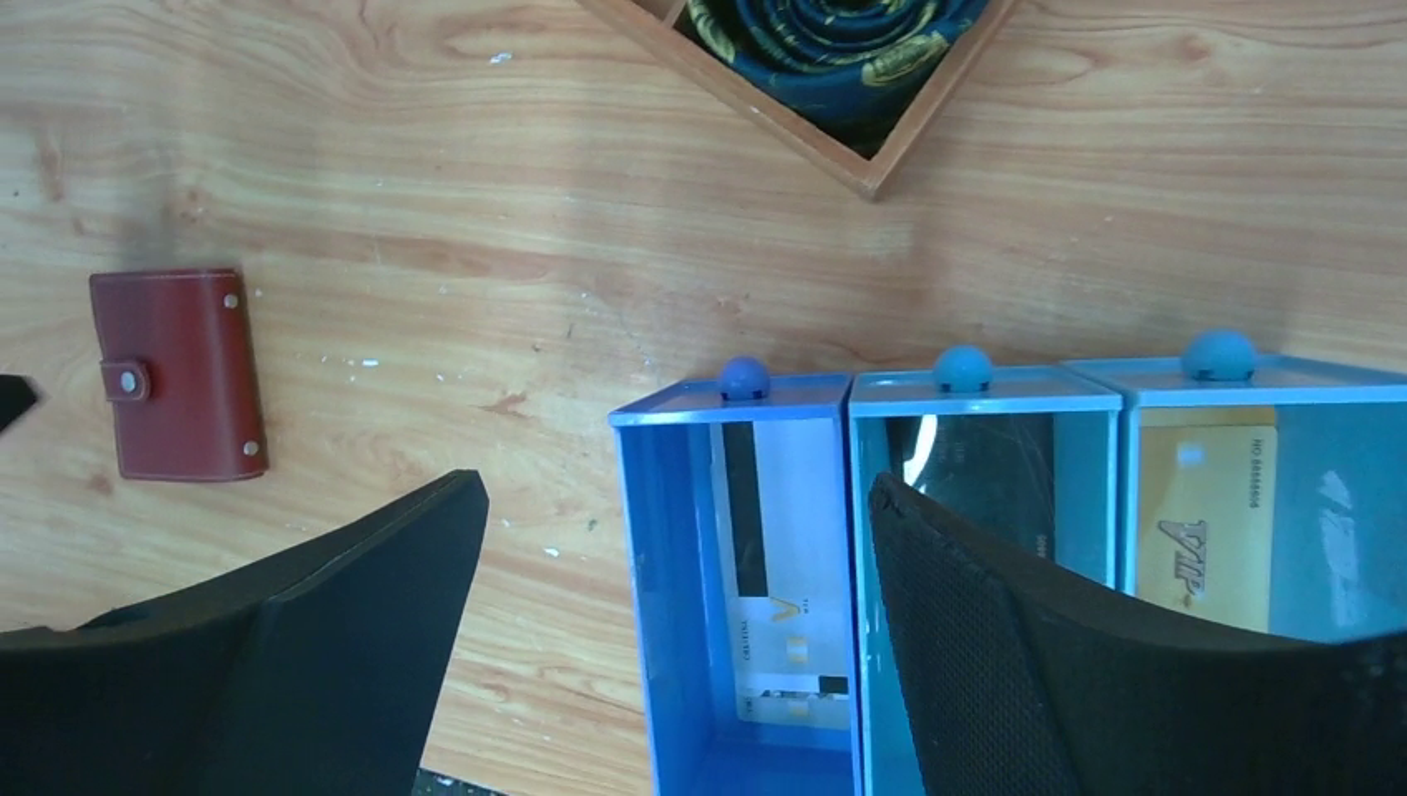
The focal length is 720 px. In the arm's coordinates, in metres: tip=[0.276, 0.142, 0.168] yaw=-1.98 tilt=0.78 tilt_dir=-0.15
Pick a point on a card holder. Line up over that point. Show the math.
Card holder: pixel (168, 314)
Where the gripper would land: (740, 428)
Gap right in the image ≈ -0.290 m
Gap up in the image ≈ 0.036 m
Image right, in the arm's axes = (cos(yaw), sin(yaw)) = (cos(-1.98), sin(-1.98)) = (-0.398, -0.917)
Image up, in the arm's axes = (-sin(yaw), cos(yaw)) = (0.917, -0.398)
Move = gap right × image right + gap up × image up = -0.290 × (-0.398, -0.917) + 0.036 × (0.917, -0.398) = (0.148, 0.252) m
Target = tip + move = (0.276, 0.142) + (0.148, 0.252) = (0.424, 0.394) m
Distance to move = √(0.148² + 0.252²) = 0.292 m
Already lined up (within 0.02 m)? 0.292 ≥ 0.02, so no
